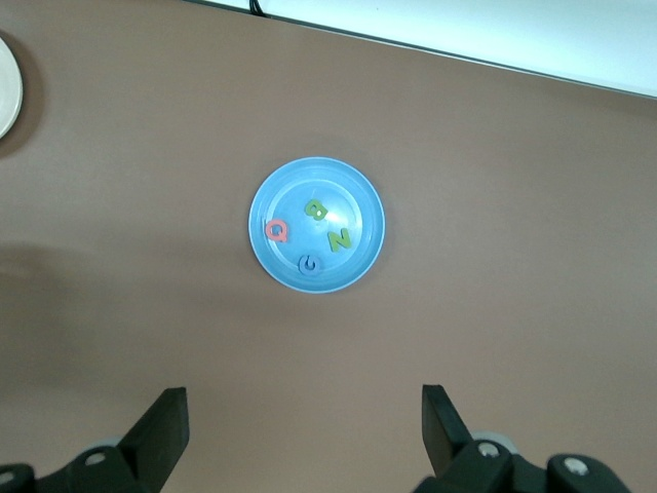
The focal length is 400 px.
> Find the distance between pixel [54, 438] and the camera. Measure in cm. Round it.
Around 60 centimeters.
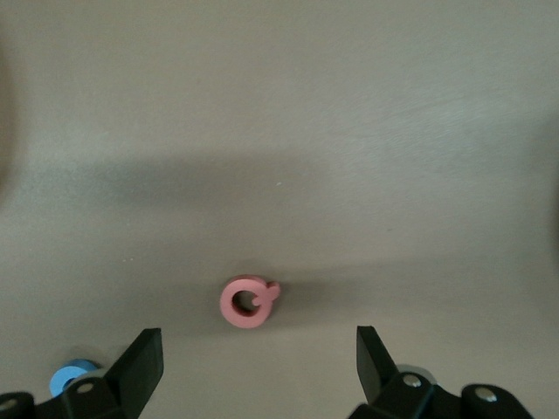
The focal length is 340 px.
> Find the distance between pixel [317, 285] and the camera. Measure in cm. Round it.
Around 22 centimeters.
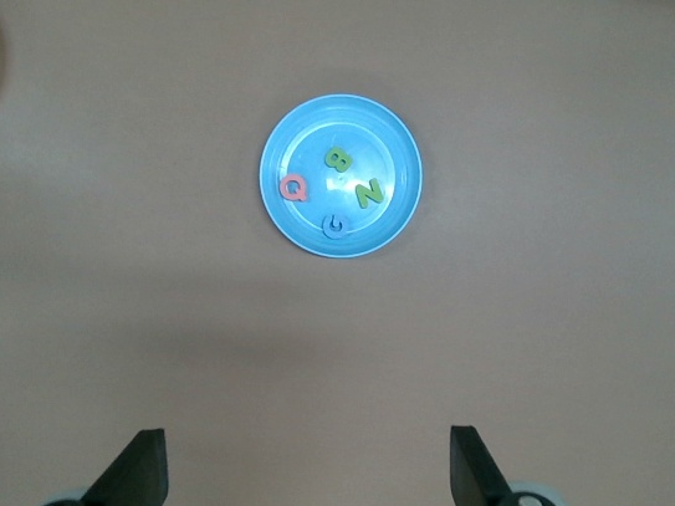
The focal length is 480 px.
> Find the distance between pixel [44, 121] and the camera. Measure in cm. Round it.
Around 61 centimeters.
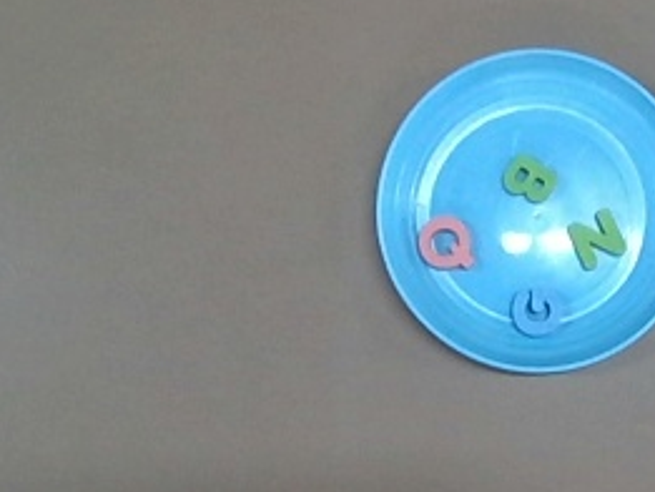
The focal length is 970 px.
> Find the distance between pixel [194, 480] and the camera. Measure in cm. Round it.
Around 64 centimeters.
